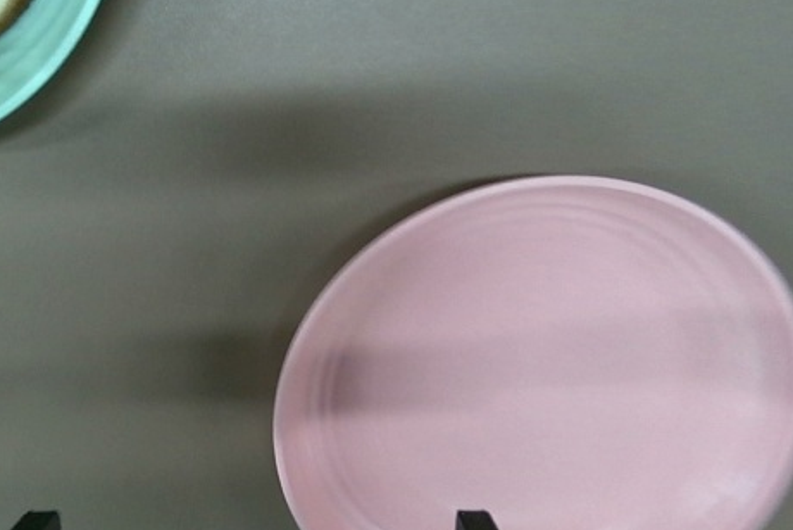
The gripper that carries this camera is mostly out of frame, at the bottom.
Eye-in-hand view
<question>Work out how far left or right the green plate at 6,59 is from the claw. Measure in millimetres.</question>
<answer>Left 89 mm.</answer>
<question>What is the projected distance from the fingertips to the green plate at 6,59 along the approach direction, in millimetres?</question>
<answer>Approx. 69 mm.</answer>
